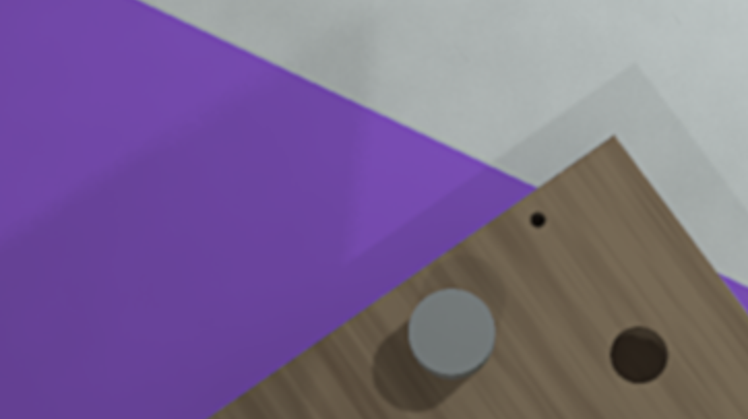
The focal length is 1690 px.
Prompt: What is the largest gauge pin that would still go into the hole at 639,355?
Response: 1.6 cm

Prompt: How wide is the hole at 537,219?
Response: 0.5 cm

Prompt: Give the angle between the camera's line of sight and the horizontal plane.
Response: 76°

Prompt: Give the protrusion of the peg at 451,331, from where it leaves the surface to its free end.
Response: 1.1 cm

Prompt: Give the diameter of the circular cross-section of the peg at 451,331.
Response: 2.2 cm

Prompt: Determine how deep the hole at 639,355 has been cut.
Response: 1.4 cm

